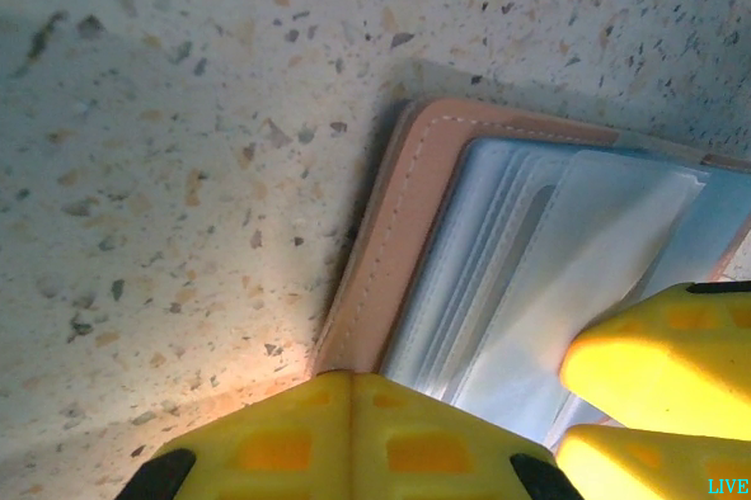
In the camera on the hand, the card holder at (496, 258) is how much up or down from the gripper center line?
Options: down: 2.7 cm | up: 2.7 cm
up: 2.7 cm
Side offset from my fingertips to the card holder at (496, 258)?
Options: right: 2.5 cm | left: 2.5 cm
right: 2.5 cm
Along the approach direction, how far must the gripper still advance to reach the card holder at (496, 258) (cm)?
0.8 cm.
